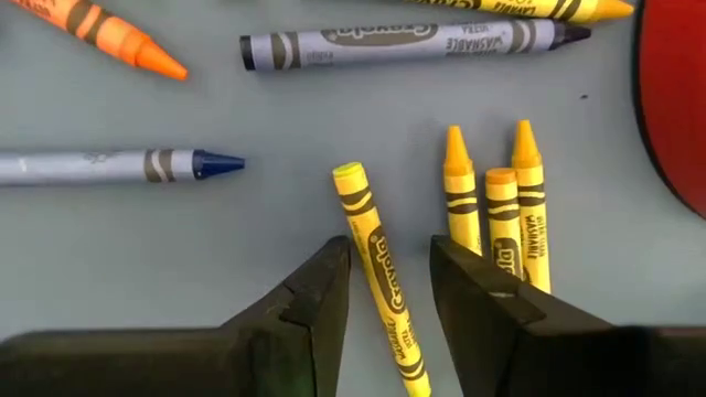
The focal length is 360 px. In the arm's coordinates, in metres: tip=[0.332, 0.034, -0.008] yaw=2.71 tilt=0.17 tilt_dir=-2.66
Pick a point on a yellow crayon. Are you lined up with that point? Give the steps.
Yellow crayon: pixel (378, 263)
Spot straight below the gripper: (388, 258)
Gap right in the picture ≈ -0.004 m
Gap up in the picture ≈ 0.001 m
Picture right, in the arm's axes = (cos(yaw), sin(yaw)) = (cos(2.71), sin(2.71)) = (-0.908, 0.418)
Picture up, in the arm's axes = (-sin(yaw), cos(yaw)) = (-0.418, -0.908)
Move = gap right × picture right + gap up × picture up = -0.004 × (-0.908, 0.418) + 0.001 × (-0.418, -0.908) = (0.003, -0.003) m
Goal = tip + move = (0.332, 0.034) + (0.003, -0.003) = (0.335, 0.031) m
Length of the move = √(0.003² + (-0.003)²) = 0.004 m
Lined up (within 0.02 m)? 0.004 < 0.02, so yes
